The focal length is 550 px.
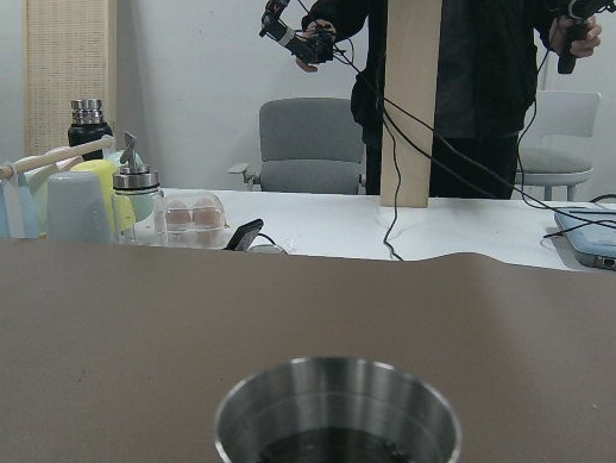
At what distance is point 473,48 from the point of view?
3.379ft

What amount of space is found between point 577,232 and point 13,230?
775 millimetres

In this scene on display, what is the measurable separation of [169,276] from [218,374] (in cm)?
17.3

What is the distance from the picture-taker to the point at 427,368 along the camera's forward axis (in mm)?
372

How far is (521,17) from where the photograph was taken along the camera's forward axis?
1.031 meters

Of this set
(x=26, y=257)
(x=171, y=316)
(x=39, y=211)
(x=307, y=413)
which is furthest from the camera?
(x=39, y=211)

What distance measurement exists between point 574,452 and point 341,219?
31.81 inches

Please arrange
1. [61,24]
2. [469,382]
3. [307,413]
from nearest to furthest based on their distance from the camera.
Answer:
[307,413]
[469,382]
[61,24]

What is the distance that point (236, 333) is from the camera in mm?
405

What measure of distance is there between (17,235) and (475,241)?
67.6 cm

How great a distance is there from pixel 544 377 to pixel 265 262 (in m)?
0.276

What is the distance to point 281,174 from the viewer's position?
205.0cm

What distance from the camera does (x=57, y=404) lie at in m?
0.313

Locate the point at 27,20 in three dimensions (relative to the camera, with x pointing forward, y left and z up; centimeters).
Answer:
(201.6, 103.1, 77.6)

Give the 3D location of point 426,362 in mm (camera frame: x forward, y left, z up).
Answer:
(379, -81, -90)

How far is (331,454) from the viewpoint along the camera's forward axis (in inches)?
9.51

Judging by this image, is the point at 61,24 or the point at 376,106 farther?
the point at 61,24

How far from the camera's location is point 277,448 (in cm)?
24.3

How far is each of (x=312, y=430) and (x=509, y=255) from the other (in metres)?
0.692

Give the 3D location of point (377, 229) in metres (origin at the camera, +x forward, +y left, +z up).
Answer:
(1.041, -0.129, 0.004)

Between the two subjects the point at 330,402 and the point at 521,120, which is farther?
the point at 521,120

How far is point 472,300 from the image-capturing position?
48.2cm

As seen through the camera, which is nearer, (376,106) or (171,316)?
(171,316)
